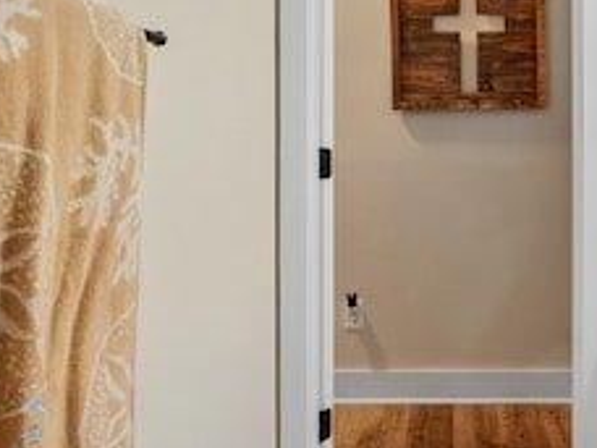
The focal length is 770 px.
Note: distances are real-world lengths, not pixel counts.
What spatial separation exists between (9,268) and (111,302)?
0.48ft

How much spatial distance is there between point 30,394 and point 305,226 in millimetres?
1328

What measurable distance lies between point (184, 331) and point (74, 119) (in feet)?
2.29

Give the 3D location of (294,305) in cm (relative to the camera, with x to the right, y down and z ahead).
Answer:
(1, 19, 201)

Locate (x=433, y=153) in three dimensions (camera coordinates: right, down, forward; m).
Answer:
(0.55, -0.29, 3.05)

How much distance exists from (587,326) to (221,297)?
35.9 inches

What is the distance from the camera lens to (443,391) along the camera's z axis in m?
3.17

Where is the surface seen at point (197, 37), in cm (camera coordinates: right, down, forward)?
(-17, -34, 142)

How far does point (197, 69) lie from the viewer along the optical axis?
141 cm

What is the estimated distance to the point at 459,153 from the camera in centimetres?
302

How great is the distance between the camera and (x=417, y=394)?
319cm

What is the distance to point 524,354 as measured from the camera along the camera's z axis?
3.08m

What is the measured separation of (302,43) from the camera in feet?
6.33

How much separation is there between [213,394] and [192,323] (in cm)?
20

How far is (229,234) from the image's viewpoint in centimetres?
160

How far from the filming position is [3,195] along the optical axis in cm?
66

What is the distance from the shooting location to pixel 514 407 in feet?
10.1
